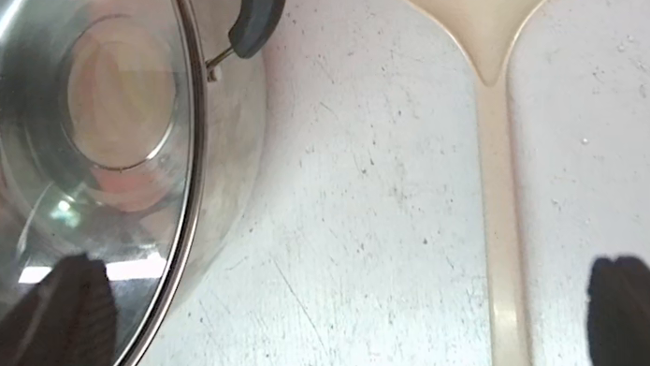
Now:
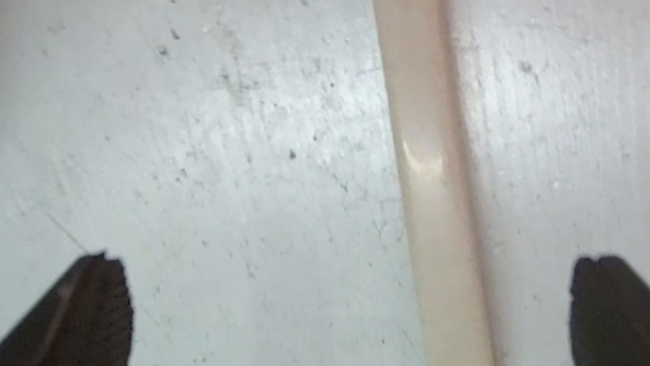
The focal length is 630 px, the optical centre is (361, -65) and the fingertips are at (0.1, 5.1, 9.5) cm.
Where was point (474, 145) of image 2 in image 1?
[527, 246]
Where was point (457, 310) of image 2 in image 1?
[513, 356]
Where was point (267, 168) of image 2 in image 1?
[410, 248]
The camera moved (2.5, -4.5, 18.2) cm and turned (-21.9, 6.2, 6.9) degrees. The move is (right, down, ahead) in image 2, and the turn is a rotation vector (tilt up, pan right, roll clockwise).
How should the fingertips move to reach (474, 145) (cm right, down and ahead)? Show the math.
Match in image 1: (527, 246)
Lens distortion: small, but non-square pixels can throw off triangulation
Depth: about 16.9 cm
Right of the camera: about 3.1 cm
Down from the camera: about 5.3 cm
From the fingertips = (right, down, depth) - fingertips = (3.1, 5.3, 16.9) - (0.1, 5.1, 9.5) = (3.0, 0.2, 7.4) cm
Between the fingers? no
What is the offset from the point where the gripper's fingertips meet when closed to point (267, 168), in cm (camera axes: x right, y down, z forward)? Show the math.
Match in image 1: (410, 248)
Lens distortion: small, but non-square pixels can throw off triangulation
Depth: about 18.0 cm
Right of the camera: about -2.7 cm
Down from the camera: about 6.2 cm
From the fingertips = (right, down, depth) - fingertips = (-2.7, 6.2, 18.0) - (0.1, 5.1, 9.5) = (-2.8, 1.1, 8.5) cm
Between the fingers? no
